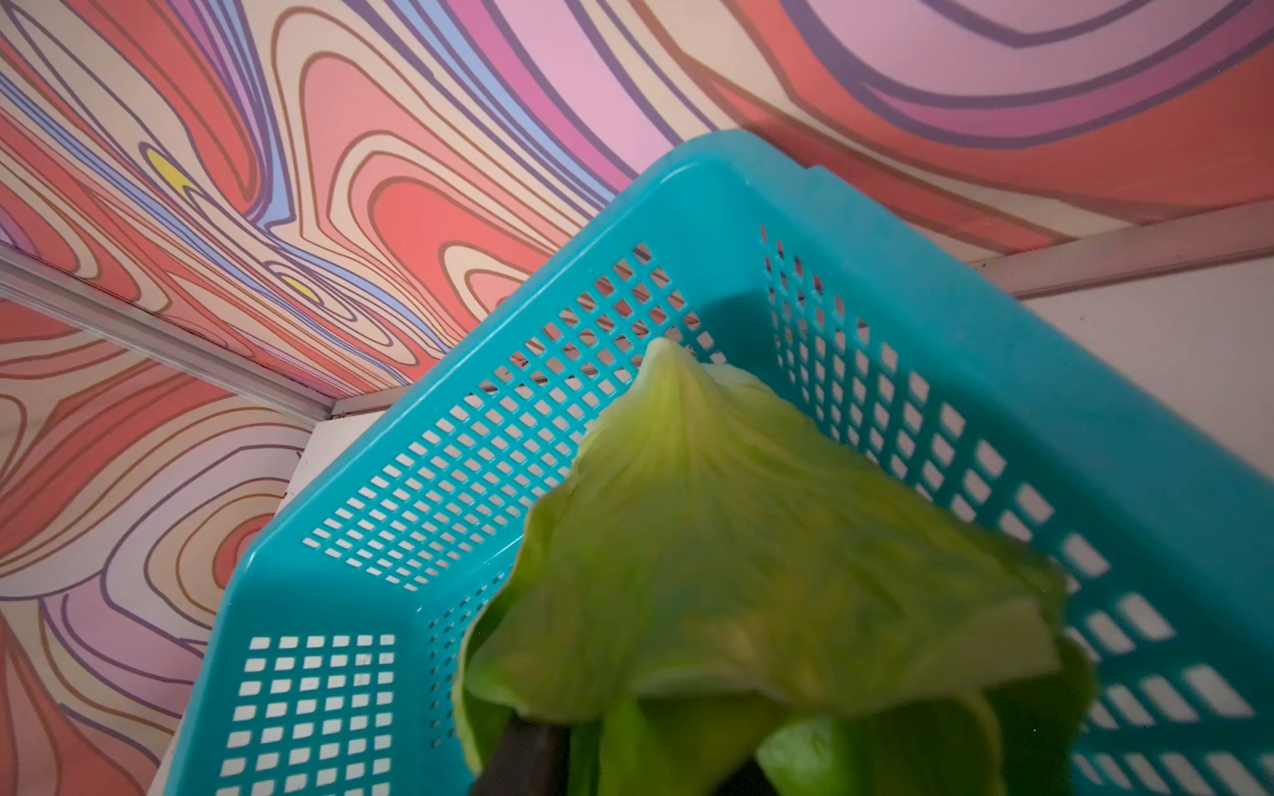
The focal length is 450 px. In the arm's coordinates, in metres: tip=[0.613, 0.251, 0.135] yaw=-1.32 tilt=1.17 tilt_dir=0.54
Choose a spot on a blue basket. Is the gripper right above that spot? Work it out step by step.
Blue basket: pixel (690, 206)
Spot straight below the gripper: (658, 661)
Offset right in the image ≈ 0.026 m
Offset up in the image ≈ 0.144 m
Image right, in the arm's axes = (cos(yaw), sin(yaw)) = (cos(-1.32), sin(-1.32)) = (0.248, -0.969)
Image up, in the arm's axes = (-sin(yaw), cos(yaw)) = (0.969, 0.248)
Move = offset right · image right + offset up · image up = 0.026 · (0.248, -0.969) + 0.144 · (0.969, 0.248) = (0.146, 0.011) m
Target = tip + move = (0.613, 0.251) + (0.146, 0.011) = (0.759, 0.262) m
Length of the move = √(0.146² + 0.011²) = 0.146 m
Lined up (within 0.02 m)? 0.146 ≥ 0.02, so no
